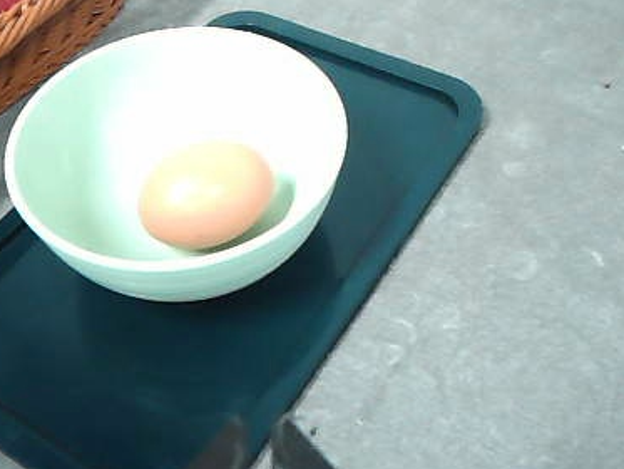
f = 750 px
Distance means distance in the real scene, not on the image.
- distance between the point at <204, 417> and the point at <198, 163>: 0.103 m
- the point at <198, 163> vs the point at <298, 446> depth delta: 0.197 m
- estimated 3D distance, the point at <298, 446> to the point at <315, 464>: 0.007 m
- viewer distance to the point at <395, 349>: 0.307 m
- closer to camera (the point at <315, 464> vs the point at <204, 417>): the point at <315, 464>
